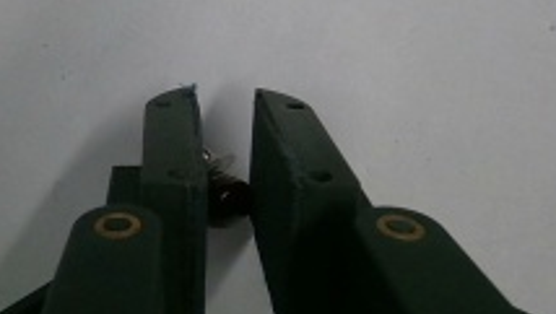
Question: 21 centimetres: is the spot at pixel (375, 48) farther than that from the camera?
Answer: No.

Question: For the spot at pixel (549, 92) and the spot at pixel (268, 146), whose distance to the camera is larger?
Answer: spot at pixel (549, 92)

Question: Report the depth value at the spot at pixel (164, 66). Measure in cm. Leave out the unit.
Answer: 11.9

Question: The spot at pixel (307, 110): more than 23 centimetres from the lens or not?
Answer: No.

